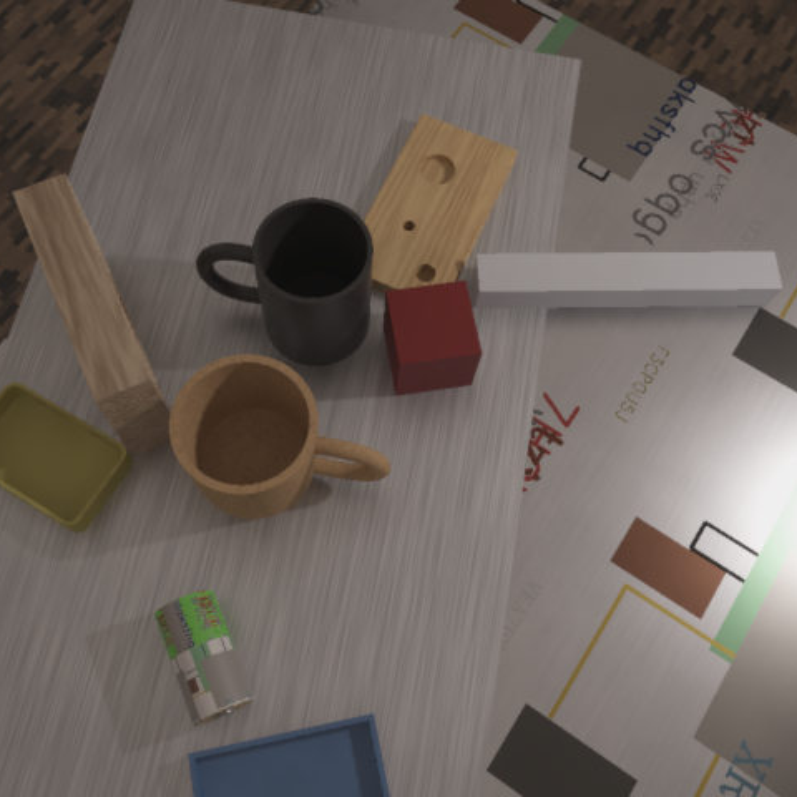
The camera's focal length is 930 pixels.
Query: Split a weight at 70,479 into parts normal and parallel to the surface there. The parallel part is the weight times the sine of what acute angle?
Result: 0°
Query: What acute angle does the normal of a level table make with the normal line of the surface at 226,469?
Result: 0°
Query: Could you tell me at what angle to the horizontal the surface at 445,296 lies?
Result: 0°
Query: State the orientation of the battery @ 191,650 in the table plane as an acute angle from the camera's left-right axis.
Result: 65°
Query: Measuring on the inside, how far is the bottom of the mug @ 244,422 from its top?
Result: 6.1 centimeters
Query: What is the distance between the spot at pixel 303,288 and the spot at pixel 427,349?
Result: 10.5 centimeters
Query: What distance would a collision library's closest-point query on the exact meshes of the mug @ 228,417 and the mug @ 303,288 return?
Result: 2.8 centimeters
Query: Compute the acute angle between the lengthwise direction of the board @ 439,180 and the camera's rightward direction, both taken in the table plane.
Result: 66°
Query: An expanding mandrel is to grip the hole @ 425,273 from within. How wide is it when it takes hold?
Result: 1.3 centimeters
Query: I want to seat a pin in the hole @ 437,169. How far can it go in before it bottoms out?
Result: 0.6 centimeters
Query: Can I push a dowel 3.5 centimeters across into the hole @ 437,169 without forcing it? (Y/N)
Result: N
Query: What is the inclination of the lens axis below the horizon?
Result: 68°
